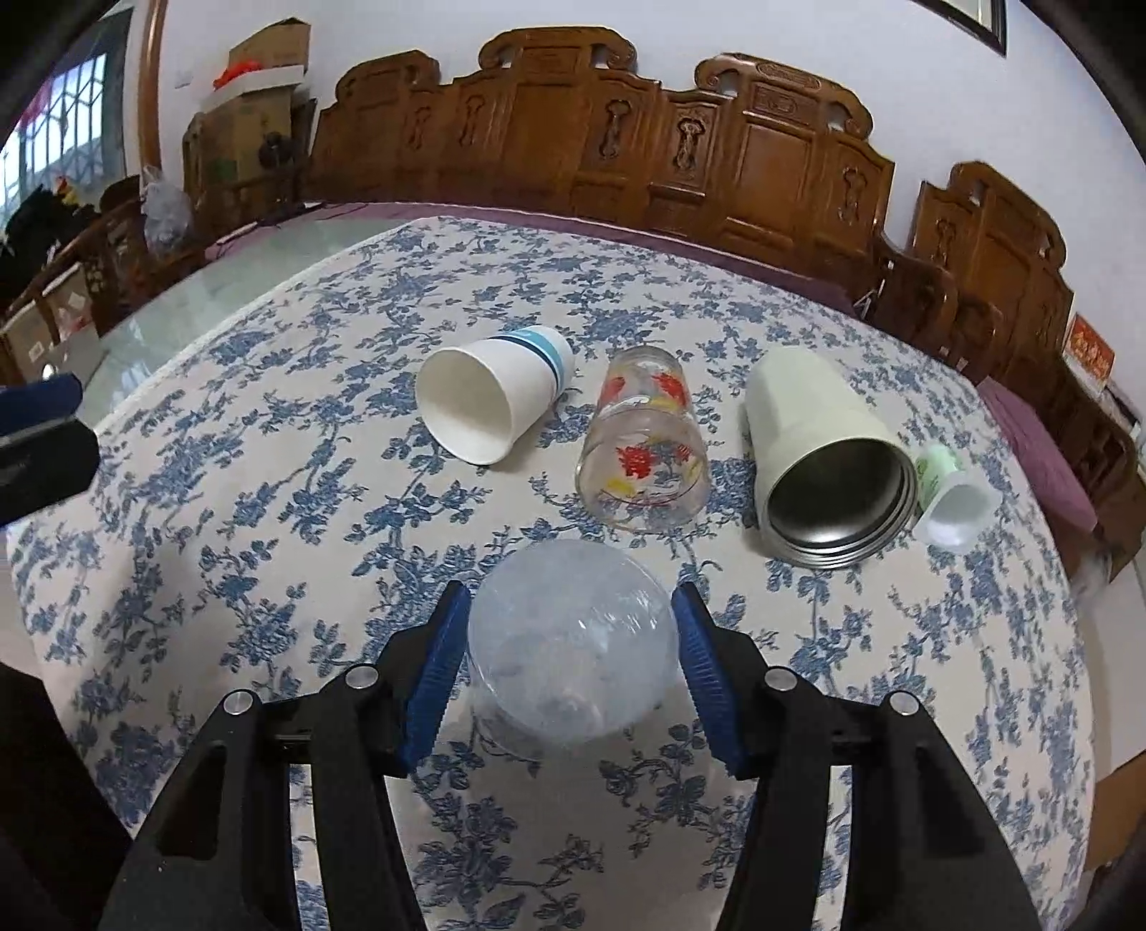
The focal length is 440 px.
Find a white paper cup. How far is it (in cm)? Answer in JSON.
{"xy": [479, 395], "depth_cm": 23.1}
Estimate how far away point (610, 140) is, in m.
1.002
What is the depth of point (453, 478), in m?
0.246
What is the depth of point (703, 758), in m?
0.152
